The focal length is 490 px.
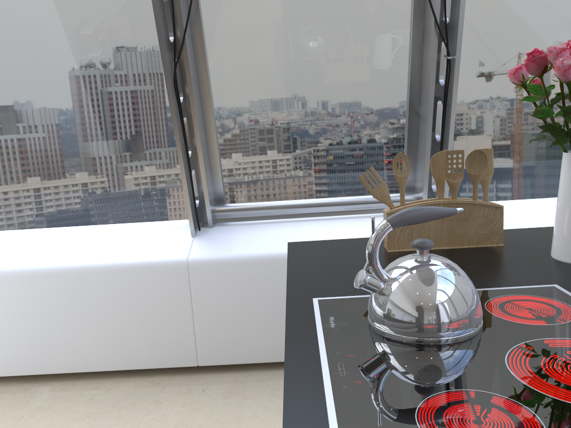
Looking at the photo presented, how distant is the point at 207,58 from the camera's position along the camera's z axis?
2.57m

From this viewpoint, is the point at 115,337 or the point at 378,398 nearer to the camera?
the point at 378,398

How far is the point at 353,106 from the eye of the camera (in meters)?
2.69

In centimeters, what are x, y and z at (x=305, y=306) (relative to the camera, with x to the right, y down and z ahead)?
(4, 21, 111)

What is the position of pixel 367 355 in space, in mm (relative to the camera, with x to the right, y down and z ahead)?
(140, 243, 847)

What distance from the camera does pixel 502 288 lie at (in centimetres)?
113

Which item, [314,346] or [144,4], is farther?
[144,4]

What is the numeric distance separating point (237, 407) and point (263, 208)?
1.06m

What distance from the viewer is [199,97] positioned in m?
2.59

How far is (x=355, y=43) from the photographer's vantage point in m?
2.54

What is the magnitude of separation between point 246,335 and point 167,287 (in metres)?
0.47

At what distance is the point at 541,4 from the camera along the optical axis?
2.47 m

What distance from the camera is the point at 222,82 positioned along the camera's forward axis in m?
2.63

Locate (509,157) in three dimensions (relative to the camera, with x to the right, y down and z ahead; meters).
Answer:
(1.28, -0.32, 2.82)

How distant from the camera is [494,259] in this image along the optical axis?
1369 mm

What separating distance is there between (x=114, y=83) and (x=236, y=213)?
95cm

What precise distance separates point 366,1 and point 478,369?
2.13 m

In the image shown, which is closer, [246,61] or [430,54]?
[430,54]

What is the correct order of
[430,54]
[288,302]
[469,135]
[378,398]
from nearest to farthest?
1. [378,398]
2. [288,302]
3. [430,54]
4. [469,135]

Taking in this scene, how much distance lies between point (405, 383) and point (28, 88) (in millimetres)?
2615

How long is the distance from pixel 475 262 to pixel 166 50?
5.49 ft

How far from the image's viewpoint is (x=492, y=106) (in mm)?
2688

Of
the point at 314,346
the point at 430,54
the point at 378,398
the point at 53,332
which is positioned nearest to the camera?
the point at 378,398
